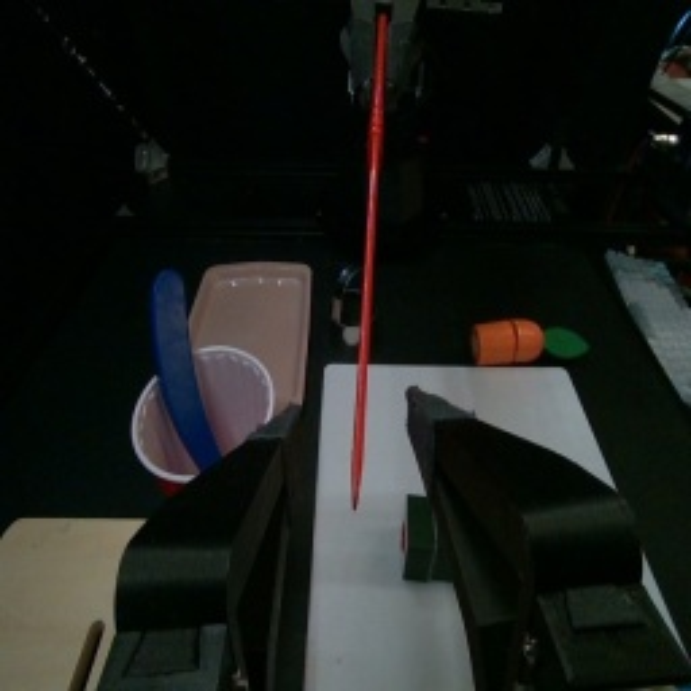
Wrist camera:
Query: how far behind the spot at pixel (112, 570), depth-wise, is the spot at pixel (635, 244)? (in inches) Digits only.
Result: 14.8
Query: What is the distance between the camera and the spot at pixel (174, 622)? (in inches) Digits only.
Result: 2.4
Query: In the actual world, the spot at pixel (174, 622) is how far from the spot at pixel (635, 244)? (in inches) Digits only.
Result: 28.7
